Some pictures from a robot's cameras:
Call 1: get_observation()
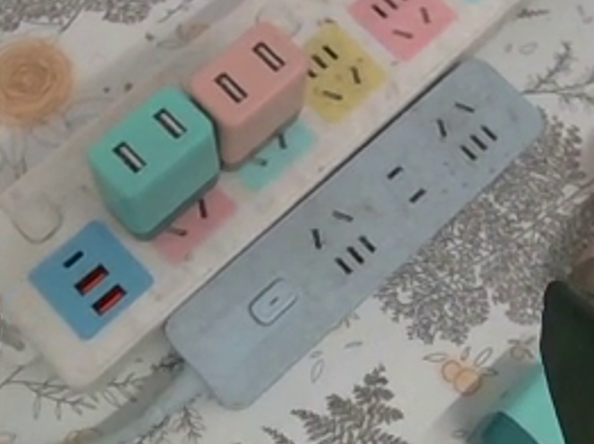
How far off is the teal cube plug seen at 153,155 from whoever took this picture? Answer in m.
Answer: 0.294 metres
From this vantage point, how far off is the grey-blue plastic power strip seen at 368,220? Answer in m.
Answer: 0.347 metres
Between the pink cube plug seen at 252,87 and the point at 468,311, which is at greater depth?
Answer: the point at 468,311
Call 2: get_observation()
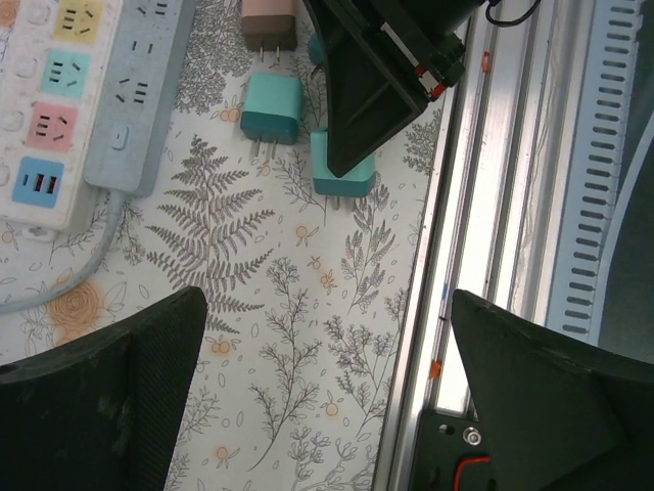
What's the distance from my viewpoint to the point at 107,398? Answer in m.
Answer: 0.086 metres
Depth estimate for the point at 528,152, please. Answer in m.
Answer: 0.311 metres
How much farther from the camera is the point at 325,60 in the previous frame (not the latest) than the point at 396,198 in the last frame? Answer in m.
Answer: 0.050 metres
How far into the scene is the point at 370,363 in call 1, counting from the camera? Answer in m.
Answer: 0.359 metres
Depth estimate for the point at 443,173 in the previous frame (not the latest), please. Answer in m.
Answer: 0.356 metres
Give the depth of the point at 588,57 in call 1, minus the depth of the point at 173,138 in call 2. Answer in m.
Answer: 0.088 metres
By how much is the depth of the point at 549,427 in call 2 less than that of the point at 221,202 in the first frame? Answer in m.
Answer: 0.259 metres
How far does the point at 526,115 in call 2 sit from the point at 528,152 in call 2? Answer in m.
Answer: 0.031 metres
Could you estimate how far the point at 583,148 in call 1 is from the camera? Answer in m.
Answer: 0.396 metres
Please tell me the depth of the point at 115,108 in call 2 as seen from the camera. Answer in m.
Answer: 0.296 metres
